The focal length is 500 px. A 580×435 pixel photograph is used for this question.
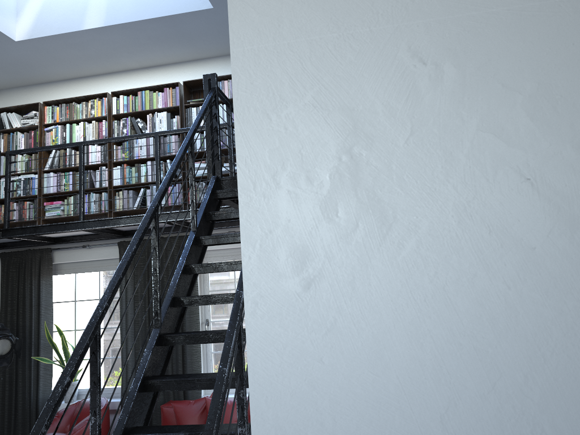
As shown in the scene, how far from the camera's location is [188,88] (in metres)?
5.97

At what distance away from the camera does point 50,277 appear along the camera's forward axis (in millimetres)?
5947

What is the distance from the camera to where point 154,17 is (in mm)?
5140

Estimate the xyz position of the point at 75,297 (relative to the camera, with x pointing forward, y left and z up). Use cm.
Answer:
(606, 259, -120)

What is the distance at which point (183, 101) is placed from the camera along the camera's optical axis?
18.9ft

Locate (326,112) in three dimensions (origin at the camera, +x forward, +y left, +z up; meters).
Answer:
(0.92, -0.07, 0.16)

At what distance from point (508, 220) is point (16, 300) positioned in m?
6.33

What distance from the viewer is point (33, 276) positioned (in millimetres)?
5968

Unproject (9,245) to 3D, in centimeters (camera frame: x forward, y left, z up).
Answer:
(613, 343, -59)

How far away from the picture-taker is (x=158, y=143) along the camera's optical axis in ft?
16.5

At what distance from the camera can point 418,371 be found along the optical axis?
0.82 m

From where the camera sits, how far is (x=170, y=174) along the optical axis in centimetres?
276

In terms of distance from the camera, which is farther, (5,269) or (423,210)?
(5,269)

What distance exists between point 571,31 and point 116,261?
19.3 feet

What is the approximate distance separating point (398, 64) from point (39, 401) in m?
6.16

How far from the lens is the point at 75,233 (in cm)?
581

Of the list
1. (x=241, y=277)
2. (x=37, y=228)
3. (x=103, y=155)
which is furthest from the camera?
(x=103, y=155)

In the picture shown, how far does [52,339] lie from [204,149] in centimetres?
285

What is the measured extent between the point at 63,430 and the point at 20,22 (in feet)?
14.3

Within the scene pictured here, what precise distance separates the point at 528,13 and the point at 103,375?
20.0ft

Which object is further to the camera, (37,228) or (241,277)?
(37,228)

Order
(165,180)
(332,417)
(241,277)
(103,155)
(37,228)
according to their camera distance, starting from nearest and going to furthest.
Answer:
(332,417) → (241,277) → (165,180) → (37,228) → (103,155)

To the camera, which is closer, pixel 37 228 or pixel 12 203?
pixel 37 228
